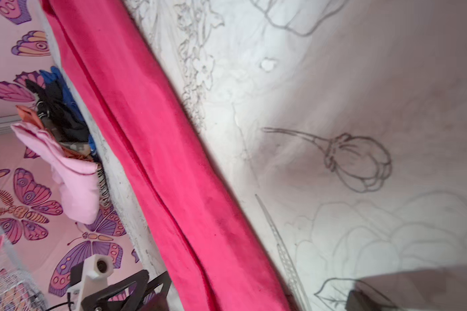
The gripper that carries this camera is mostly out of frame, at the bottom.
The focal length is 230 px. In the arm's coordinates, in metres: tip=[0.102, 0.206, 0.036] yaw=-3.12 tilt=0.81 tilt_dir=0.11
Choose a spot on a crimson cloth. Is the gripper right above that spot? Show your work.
Crimson cloth: at (220, 269)
Spot straight below the gripper: (305, 263)
Offset right in the picture: about -0.067 m
Offset up in the picture: about -0.056 m
Picture right, in the arm's axes = (cos(yaw), sin(yaw)) = (cos(-3.12), sin(-3.12)) = (-1.000, -0.022)
Picture up, in the arm's axes = (-sin(yaw), cos(yaw)) = (0.022, -1.000)
Move = offset right * picture right + offset up * picture up = -0.067 * (-1.000, -0.022) + (-0.056) * (0.022, -1.000) = (0.066, 0.057) m
New position = tip + move = (0.102, 0.206) + (0.066, 0.057) = (0.168, 0.263) m
Distance to move = sqrt(0.066^2 + 0.057^2) = 0.087 m
Lined up (within 0.02 m)? 0.087 >= 0.02, so no
